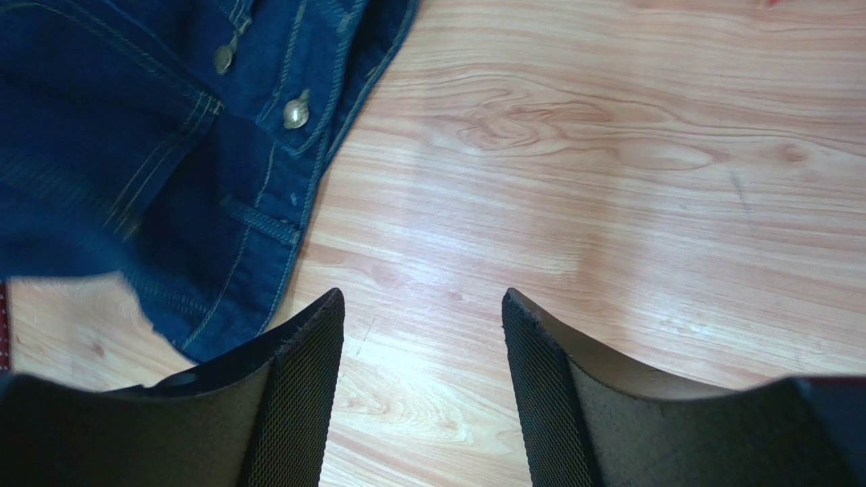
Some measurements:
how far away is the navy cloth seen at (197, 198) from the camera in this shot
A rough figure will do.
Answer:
32 cm
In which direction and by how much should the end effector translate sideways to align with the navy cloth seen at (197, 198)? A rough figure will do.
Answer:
17 cm left
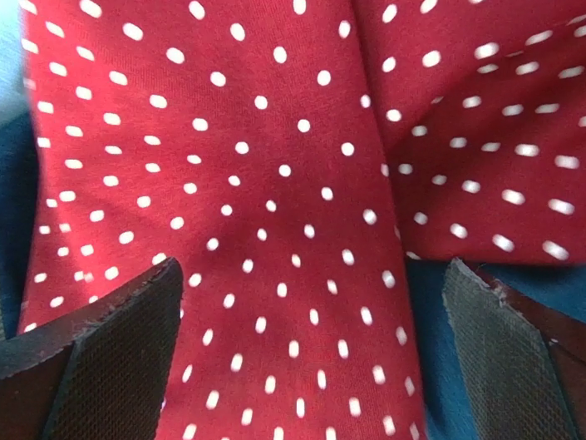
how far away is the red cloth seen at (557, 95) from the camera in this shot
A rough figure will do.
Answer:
14 cm
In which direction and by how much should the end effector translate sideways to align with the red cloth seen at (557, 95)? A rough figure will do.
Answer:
6 cm right
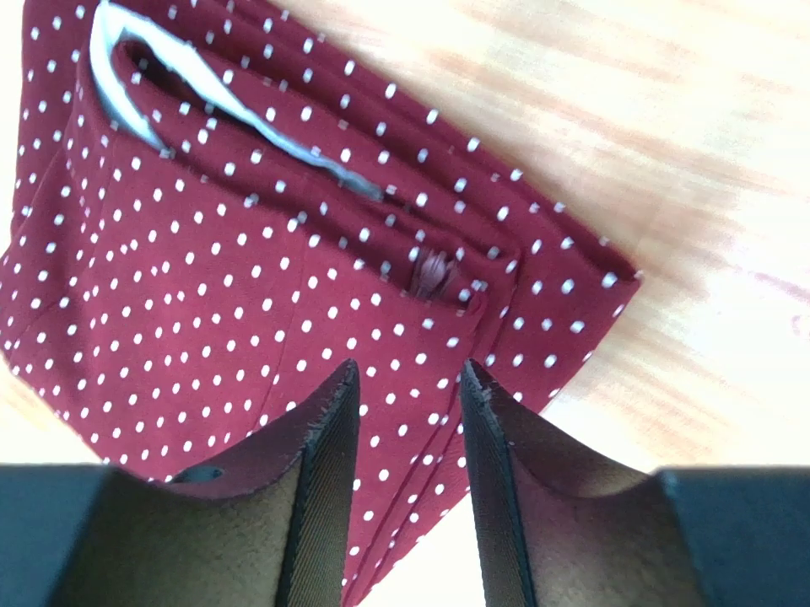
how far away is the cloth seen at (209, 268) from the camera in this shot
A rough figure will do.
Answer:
22 cm
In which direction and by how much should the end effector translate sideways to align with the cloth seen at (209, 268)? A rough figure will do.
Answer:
8 cm left
